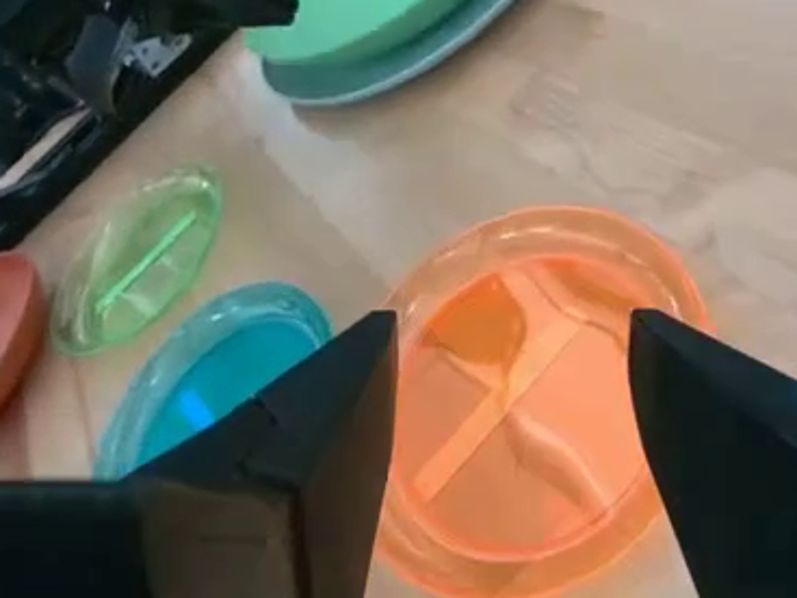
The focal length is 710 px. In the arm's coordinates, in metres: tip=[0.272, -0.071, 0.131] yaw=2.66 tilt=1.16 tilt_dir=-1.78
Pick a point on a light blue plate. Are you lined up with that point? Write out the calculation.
Light blue plate: pixel (317, 85)
Spot straight below the gripper: (744, 565)
Error right in the image ~ -0.183 m
Error up in the image ~ 0.316 m
Image right, in the arm's axes = (cos(yaw), sin(yaw)) = (cos(2.66), sin(2.66)) = (-0.886, 0.463)
Image up, in the arm's axes = (-sin(yaw), cos(yaw)) = (-0.463, -0.886)
Move = error right * image right + error up * image up = -0.183 * (-0.886, 0.463) + 0.316 * (-0.463, -0.886) = (0.016, -0.365) m
New position = tip + move = (0.272, -0.071) + (0.016, -0.365) = (0.288, -0.436) m
Length of the move = sqrt(0.016**2 + (-0.365)**2) = 0.365 m
Lined up (within 0.02 m)? 0.365 >= 0.02, so no
